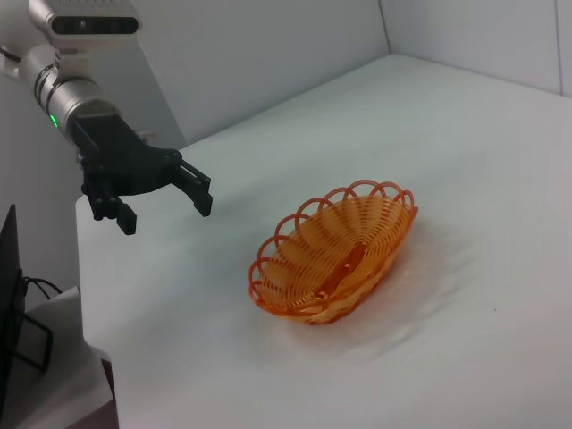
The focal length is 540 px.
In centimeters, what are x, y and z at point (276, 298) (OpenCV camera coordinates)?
(-1.4, 7.5, 49.4)

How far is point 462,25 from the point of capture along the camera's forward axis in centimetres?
78.8

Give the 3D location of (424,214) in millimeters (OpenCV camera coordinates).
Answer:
(138, -2, 562)

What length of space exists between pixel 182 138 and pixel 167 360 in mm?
582

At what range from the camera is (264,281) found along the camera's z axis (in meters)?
0.508

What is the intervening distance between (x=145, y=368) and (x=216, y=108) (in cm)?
58.8

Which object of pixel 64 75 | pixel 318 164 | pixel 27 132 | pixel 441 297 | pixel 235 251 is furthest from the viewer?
pixel 27 132

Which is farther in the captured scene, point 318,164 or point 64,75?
point 318,164

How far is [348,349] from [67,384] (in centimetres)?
66.5

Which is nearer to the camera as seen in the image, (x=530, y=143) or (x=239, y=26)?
(x=530, y=143)

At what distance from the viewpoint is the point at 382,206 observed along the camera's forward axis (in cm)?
53.6

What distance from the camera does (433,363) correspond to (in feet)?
1.316

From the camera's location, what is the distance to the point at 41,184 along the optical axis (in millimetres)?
1264

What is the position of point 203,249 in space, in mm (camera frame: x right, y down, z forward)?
(-107, 41, 653)

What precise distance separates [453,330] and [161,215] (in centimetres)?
47.8

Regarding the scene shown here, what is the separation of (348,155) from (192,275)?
0.272 metres

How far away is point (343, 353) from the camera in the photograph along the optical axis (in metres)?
0.438

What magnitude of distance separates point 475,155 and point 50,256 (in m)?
1.101

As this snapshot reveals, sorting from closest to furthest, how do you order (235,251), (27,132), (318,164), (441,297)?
(441,297) < (235,251) < (318,164) < (27,132)

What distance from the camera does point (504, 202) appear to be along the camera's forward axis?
0.533 metres

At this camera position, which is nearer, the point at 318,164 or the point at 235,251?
the point at 235,251

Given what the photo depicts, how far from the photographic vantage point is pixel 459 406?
36.4 cm

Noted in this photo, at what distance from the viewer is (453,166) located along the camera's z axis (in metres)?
0.621
